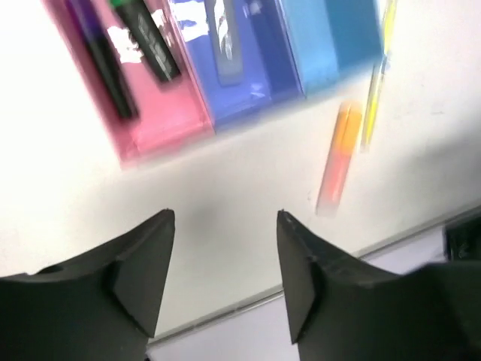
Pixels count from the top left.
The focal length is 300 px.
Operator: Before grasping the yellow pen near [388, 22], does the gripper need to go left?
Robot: nope
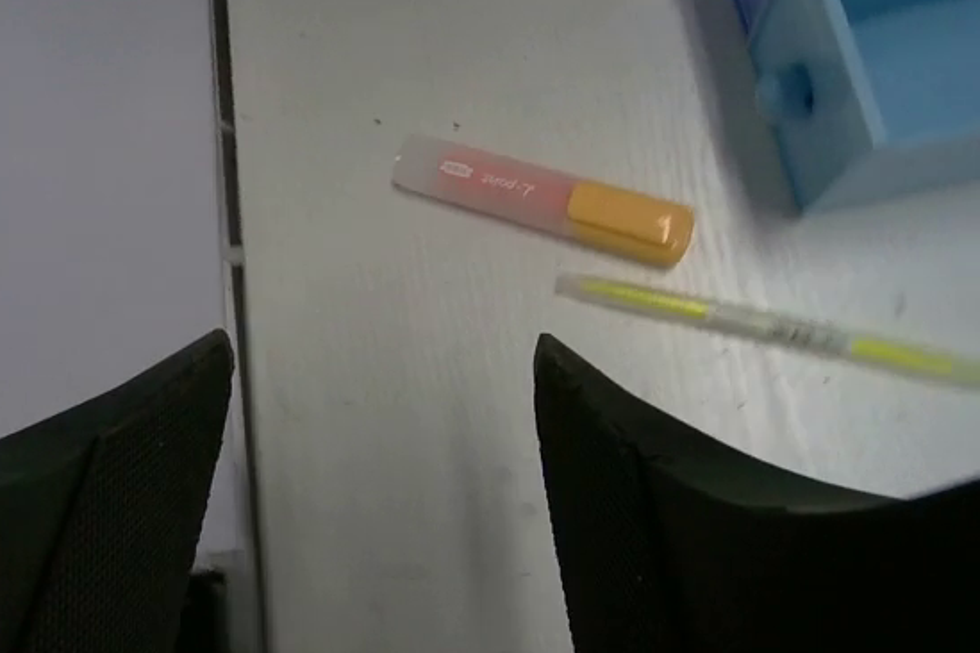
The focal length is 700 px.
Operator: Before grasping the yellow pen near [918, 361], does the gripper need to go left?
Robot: nope
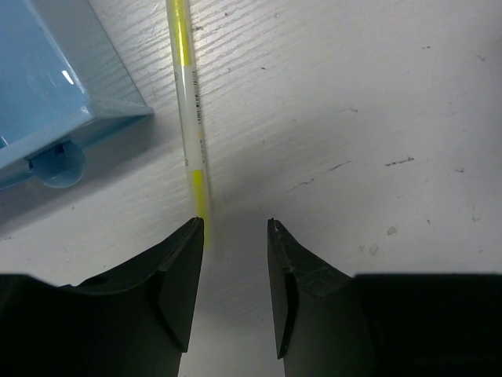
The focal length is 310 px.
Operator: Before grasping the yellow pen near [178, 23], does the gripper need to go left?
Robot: yep
